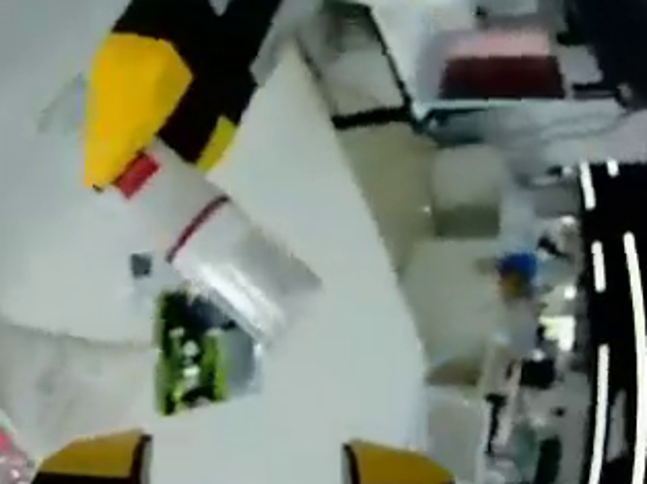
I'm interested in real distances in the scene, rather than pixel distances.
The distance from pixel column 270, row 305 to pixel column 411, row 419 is 106 cm.
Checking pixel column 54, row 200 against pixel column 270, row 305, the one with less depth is pixel column 270, row 305.
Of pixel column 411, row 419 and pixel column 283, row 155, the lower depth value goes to pixel column 283, row 155.
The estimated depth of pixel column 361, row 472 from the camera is 9 cm.
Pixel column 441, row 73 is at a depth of 68 cm.
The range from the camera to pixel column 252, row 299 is 13 cm.
